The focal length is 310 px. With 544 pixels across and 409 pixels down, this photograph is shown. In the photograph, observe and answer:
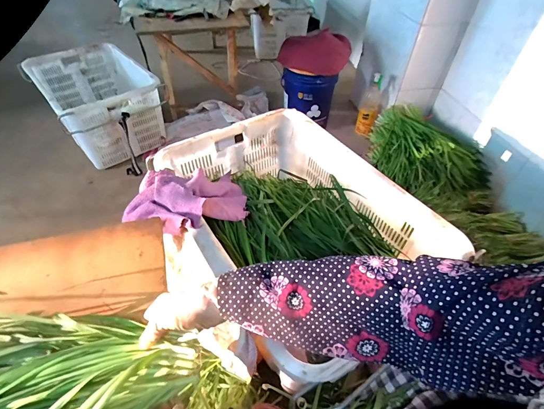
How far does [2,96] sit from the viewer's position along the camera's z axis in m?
2.094

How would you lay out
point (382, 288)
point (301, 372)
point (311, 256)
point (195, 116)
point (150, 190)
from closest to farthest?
point (382, 288)
point (301, 372)
point (150, 190)
point (311, 256)
point (195, 116)

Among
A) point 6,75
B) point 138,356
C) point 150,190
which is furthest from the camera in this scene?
point 6,75

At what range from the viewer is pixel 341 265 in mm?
338

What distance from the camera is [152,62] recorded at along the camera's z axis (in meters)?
1.573

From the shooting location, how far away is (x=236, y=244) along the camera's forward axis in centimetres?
73.8

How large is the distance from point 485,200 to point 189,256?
1.418 meters

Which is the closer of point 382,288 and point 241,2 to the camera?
point 382,288

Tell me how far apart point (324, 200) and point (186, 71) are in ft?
3.920

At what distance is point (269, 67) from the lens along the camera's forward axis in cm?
240.9

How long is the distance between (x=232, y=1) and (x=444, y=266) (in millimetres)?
1455

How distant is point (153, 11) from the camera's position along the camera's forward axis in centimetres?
131.7

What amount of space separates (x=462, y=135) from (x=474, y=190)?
37.3cm

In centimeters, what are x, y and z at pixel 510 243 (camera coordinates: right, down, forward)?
(95.3, 15.8, 121.9)

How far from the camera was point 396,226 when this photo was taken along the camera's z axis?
777 millimetres

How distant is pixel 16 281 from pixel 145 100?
116.5 centimetres

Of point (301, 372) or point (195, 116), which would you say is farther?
point (195, 116)

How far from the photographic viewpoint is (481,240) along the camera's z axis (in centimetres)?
121.7

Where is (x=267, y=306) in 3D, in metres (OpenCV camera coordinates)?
(-0.006, 0.118, 0.351)

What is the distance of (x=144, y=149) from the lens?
1.598m

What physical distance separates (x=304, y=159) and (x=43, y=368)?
83.3 centimetres

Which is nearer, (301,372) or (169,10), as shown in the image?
(301,372)

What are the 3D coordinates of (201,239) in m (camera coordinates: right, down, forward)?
(-0.143, 0.071, 0.613)
